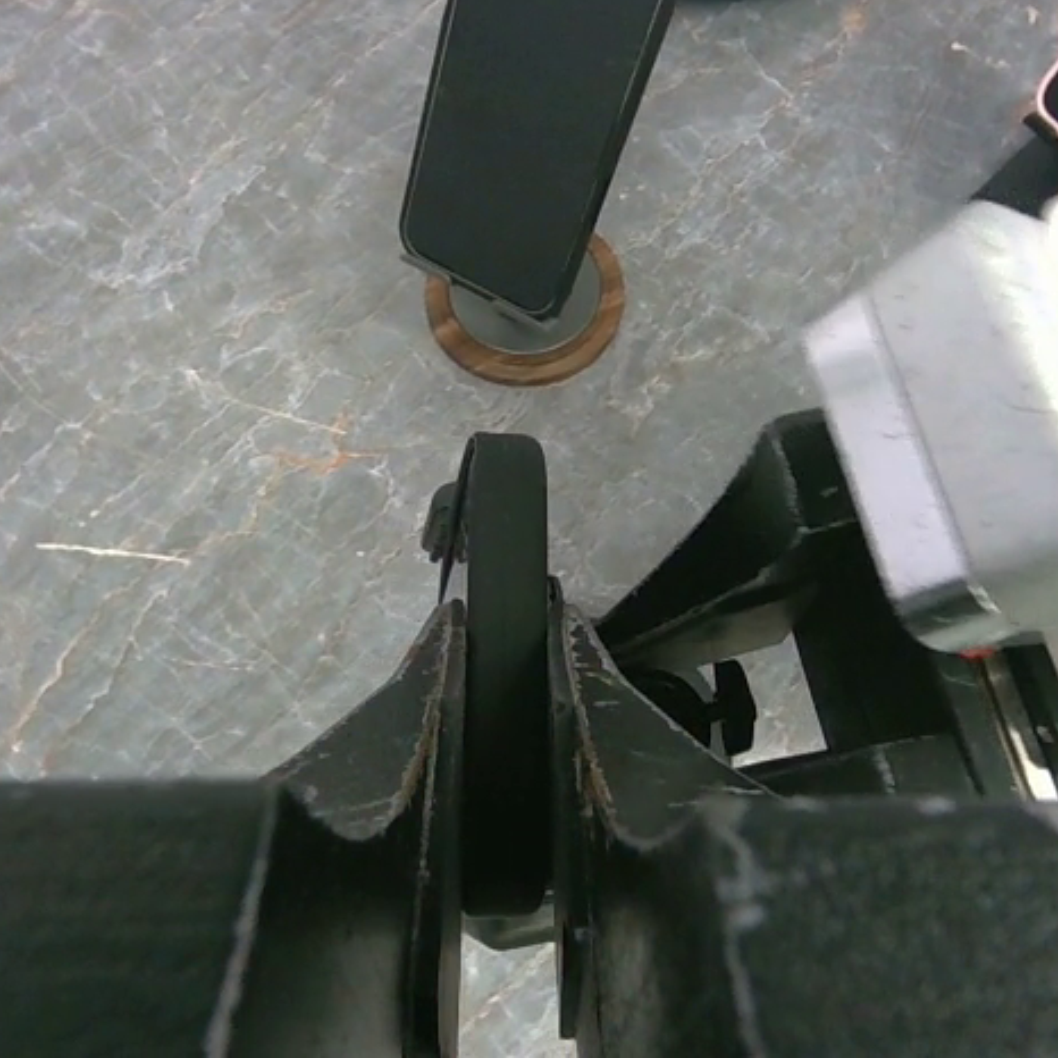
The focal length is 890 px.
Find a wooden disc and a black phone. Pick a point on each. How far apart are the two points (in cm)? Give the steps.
Wooden disc: at (559, 364), depth ≈ 40.5 cm
Black phone: at (548, 48), depth ≈ 29.8 cm
Difference across the image ≈ 8.9 cm
Depth difference = 40.5 - 29.8 = 10.7 cm
Total distance = √(difference across the image² + depth difference²) = √(8.9² + 10.7²) = 13.9 cm
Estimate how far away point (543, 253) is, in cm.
33.5
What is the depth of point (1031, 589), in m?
0.081
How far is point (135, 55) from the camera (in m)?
0.465
